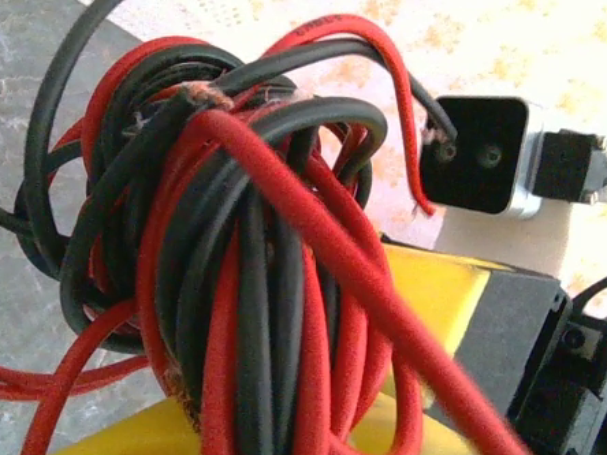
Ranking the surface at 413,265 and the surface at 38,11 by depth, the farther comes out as the surface at 38,11.
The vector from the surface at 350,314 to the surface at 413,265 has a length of 0.06 metres.
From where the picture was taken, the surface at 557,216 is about 0.19 metres away.
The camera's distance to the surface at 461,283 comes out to 0.12 metres.
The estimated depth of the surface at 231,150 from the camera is 0.06 metres.
